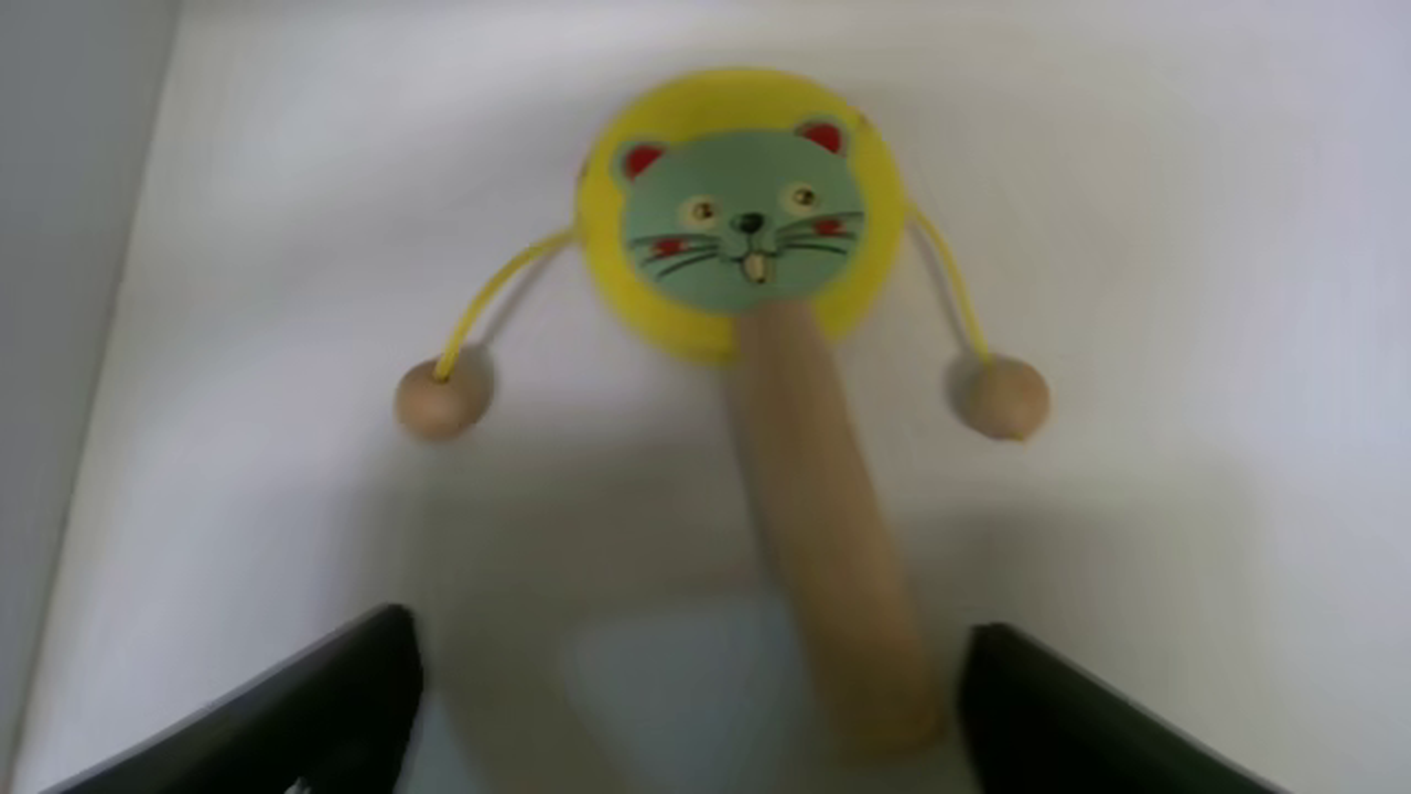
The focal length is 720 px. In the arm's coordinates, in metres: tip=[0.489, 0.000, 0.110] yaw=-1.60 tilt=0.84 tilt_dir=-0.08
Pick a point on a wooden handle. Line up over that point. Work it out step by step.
Wooden handle: at (821, 541)
Spot straight below the gripper: (711, 611)
Offset right in the picture ≈ 0.017 m
Offset up in the picture ≈ 0.011 m
Picture right, in the arm's axes = (cos(yaw), sin(yaw)) = (cos(-1.60), sin(-1.60)) = (-0.029, -1.000)
Picture up, in the arm's axes = (-sin(yaw), cos(yaw)) = (1.000, -0.029)
Move = offset right · picture right + offset up · picture up = 0.017 · (-0.029, -1.000) + 0.011 · (1.000, -0.029) = (0.011, -0.017) m
New position = tip + move = (0.489, 0.000) + (0.011, -0.017) = (0.500, -0.017) m
Length of the move = √(0.011² + (-0.017)²) = 0.02025 m
Lined up before moving (within 0.02 m)? 0.02025 ≥ 0.02, so no
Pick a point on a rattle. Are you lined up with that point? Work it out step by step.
Rattle: at (746, 232)
Spot straight below the gripper: (711, 611)
Offset right in the picture ≈ 0.006 m
Offset up in the picture ≈ 0.062 m
Picture right, in the arm's axes = (cos(yaw), sin(yaw)) = (cos(-1.60), sin(-1.60)) = (-0.029, -1.000)
Picture up, in the arm's axes = (-sin(yaw), cos(yaw)) = (1.000, -0.029)
Move = offset right · picture right + offset up · picture up = 0.006 · (-0.029, -1.000) + 0.062 · (1.000, -0.029) = (0.062, -0.008) m
New position = tip + move = (0.489, 0.000) + (0.062, -0.008) = (0.551, -0.008) m
Length of the move = √(0.062² + (-0.008)²) = 0.063 m
Lined up (within 0.02 m)? 0.063 ≥ 0.02, so no
